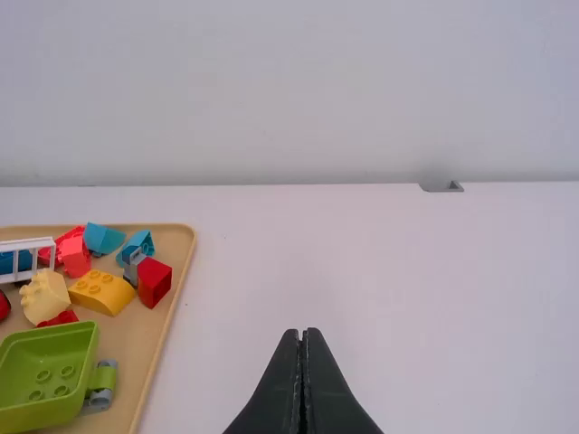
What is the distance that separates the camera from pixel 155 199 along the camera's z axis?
0.516m

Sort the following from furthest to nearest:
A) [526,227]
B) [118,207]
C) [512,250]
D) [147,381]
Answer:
[118,207], [526,227], [512,250], [147,381]

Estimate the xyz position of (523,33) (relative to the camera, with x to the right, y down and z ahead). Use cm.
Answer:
(30.9, -25.6, 47.9)

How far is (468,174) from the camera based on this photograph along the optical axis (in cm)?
59.8

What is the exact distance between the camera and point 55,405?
226mm

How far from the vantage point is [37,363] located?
270 millimetres

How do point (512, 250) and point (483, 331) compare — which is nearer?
point (483, 331)

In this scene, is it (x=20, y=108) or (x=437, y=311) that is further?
(x=20, y=108)

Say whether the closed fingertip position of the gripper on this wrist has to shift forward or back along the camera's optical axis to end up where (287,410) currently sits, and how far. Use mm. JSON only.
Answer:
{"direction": "back", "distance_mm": 38}

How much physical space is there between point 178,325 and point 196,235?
14.0 centimetres

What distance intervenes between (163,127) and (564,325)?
552 millimetres

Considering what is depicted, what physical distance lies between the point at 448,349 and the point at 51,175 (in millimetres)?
619

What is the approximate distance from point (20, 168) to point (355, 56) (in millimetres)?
547

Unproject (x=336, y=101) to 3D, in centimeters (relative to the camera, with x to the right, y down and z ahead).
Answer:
(5.7, -17.5, 52.0)

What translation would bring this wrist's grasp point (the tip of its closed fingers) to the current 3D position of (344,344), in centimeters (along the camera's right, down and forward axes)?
(4.1, 7.6, 21.9)

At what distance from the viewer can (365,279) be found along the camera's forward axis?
0.381 metres

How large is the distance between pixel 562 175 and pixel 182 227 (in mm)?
633

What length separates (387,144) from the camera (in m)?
0.561

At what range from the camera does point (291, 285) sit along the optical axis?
0.374 m

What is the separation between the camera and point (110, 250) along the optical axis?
1.363 ft

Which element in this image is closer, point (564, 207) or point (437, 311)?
point (437, 311)

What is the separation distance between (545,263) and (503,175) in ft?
0.803

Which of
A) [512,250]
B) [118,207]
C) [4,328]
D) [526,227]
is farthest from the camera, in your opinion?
[118,207]

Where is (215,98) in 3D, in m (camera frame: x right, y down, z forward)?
(-0.118, -0.178, 0.511)

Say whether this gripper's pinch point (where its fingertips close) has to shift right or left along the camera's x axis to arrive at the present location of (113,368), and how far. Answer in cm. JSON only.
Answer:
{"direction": "left", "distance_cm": 14.3}

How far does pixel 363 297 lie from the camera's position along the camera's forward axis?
0.359m

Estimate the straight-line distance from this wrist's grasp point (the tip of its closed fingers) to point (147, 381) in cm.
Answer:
23.3
